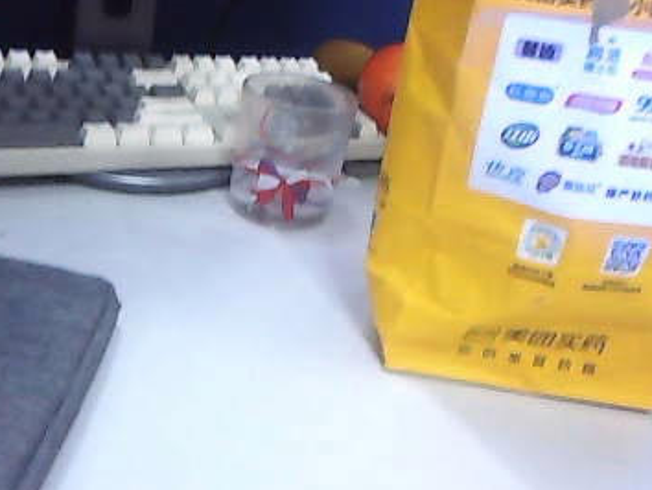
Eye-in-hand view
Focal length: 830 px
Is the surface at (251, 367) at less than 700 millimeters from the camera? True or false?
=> true
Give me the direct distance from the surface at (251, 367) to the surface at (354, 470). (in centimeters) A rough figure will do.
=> roughly 8 centimeters
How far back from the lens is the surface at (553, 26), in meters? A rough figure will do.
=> roughly 0.35 meters
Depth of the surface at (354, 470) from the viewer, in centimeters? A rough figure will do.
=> roughly 37 centimeters
